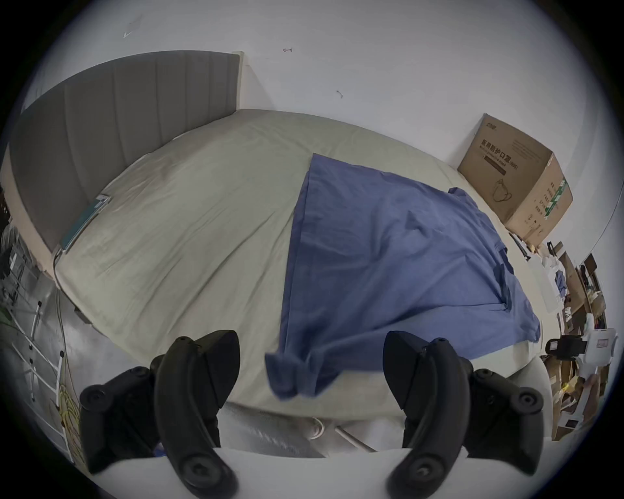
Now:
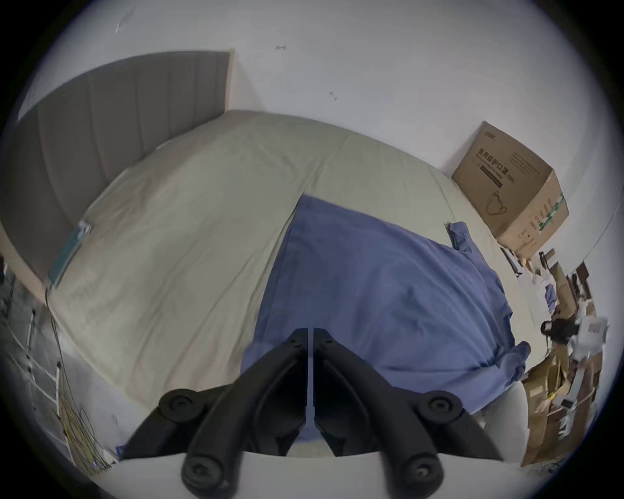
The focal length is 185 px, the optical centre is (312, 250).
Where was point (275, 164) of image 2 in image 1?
[290, 147]
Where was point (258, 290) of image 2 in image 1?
[282, 237]
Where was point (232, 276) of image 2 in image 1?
[255, 225]
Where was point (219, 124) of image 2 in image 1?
[233, 119]
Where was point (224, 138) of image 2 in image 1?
[239, 129]
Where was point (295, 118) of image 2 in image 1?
[304, 116]
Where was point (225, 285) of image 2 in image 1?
[248, 232]
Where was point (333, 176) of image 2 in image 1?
[345, 158]
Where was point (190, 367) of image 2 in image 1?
[205, 307]
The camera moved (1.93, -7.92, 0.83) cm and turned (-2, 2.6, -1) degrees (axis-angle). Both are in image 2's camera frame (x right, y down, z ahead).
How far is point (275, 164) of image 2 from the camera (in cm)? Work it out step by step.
Same point in image 1: (290, 147)
Lens distortion: too large to triangulate
Depth by eye ~ 43.2 cm
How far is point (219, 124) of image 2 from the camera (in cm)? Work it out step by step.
Same point in image 1: (233, 119)
Lens distortion: too large to triangulate
Depth by eye ~ 59.1 cm
